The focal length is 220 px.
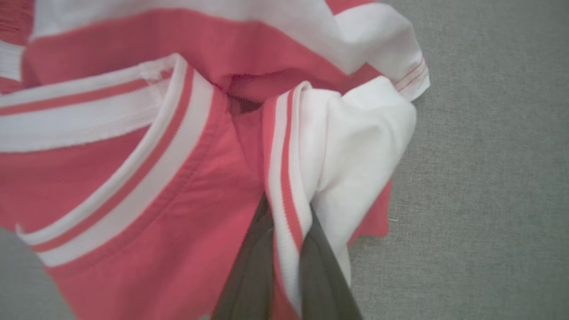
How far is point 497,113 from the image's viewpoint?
0.484 ft

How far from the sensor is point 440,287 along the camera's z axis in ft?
0.45

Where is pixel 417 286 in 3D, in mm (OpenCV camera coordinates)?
(87, 77, 139)

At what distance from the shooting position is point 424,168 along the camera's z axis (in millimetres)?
143

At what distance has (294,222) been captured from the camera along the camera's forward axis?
75 mm

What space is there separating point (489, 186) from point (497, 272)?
0.06 meters

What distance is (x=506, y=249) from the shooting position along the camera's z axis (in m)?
0.14

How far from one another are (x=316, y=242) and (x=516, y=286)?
0.17 metres

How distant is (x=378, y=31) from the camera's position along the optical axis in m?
0.10

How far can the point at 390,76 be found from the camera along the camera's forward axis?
13.0 cm

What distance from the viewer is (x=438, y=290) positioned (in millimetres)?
138

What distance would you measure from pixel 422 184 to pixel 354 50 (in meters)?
0.10

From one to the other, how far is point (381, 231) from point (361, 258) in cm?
2.3

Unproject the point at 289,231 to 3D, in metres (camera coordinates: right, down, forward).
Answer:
(0.002, 0.021, 0.074)

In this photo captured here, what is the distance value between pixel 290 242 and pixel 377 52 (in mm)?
102

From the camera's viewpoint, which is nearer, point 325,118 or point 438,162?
point 325,118

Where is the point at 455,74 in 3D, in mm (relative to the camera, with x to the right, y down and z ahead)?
(123, -69, 151)

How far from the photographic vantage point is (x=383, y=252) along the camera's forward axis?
0.14m

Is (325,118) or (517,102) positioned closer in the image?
(325,118)

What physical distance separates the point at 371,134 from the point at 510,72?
0.16 metres

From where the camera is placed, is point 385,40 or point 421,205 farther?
point 421,205
